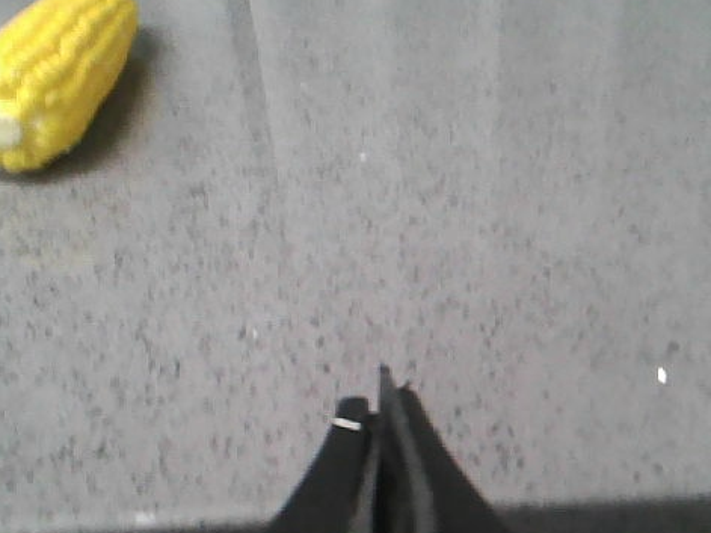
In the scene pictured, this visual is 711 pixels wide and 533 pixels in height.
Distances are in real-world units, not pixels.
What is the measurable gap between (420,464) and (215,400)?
0.385ft

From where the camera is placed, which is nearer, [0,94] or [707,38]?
[0,94]

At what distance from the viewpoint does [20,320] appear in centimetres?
23.1

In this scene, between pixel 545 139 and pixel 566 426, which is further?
pixel 545 139

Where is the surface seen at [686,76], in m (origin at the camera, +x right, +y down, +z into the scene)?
(0.152, -0.087, 0.339)

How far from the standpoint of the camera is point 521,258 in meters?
0.237

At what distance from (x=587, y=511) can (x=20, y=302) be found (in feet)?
0.584

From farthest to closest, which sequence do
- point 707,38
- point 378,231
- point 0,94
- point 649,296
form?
1. point 707,38
2. point 0,94
3. point 378,231
4. point 649,296

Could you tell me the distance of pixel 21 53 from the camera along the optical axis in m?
0.289

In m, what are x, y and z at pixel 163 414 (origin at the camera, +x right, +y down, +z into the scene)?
(-0.050, 0.038, 0.195)

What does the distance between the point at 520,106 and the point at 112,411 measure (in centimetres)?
21.8

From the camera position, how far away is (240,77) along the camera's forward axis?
0.377m

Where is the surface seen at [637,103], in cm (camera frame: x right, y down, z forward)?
(12.3, -7.1, 32.1)

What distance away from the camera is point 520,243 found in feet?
0.801

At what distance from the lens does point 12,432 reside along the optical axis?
19.5 centimetres

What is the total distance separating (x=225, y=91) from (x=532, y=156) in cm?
15.8

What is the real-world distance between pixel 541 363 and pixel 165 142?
19.8 centimetres

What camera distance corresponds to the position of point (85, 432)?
7.58 inches

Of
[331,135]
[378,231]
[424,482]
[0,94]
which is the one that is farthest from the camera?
[331,135]

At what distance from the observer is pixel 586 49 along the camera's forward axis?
14.75 inches

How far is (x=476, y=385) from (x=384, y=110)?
0.566ft

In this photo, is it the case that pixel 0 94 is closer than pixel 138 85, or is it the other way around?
pixel 0 94

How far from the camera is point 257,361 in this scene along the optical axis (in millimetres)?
209
